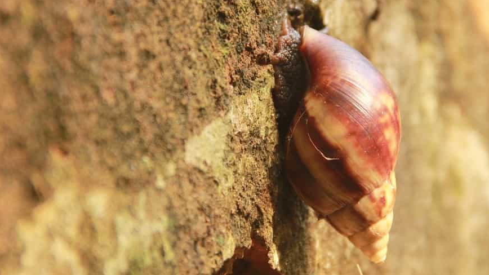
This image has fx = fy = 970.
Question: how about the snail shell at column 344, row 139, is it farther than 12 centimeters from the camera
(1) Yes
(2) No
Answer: (1) Yes

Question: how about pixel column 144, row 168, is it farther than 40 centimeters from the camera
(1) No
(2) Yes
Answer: (1) No

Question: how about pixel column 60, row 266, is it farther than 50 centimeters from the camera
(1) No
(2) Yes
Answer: (1) No

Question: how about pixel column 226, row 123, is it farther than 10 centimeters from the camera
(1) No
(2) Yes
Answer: (2) Yes

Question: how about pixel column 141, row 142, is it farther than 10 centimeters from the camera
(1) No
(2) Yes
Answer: (2) Yes

